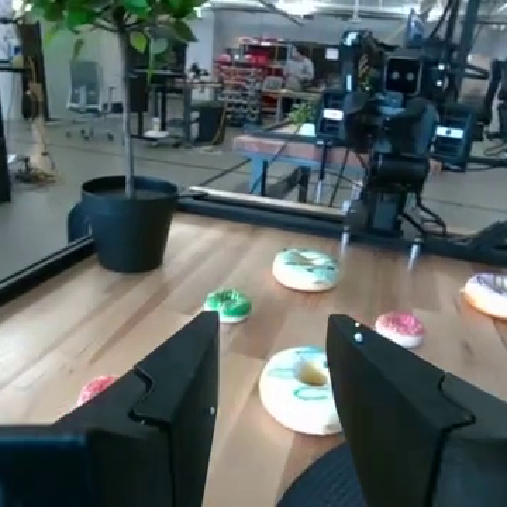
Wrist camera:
If x increases rightward in the image, is the image x of the green-white sprinkled donut at pixel <224, 300> minus the image x of the small pink donut at pixel <399, 326> positive or negative? Answer: Negative.
Is it wrong to say that the small pink donut at pixel <399, 326> sits left of the cream donut at pixel <296, 385> from the camera's point of view? Answer: Yes.
